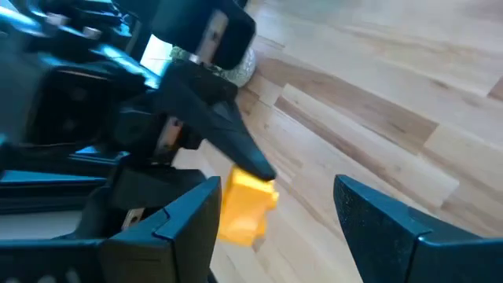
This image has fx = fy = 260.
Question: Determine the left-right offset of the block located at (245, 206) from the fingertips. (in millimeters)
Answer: 16 mm to the left.

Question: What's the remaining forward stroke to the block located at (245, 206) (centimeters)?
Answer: About 1.4 cm along the axis.

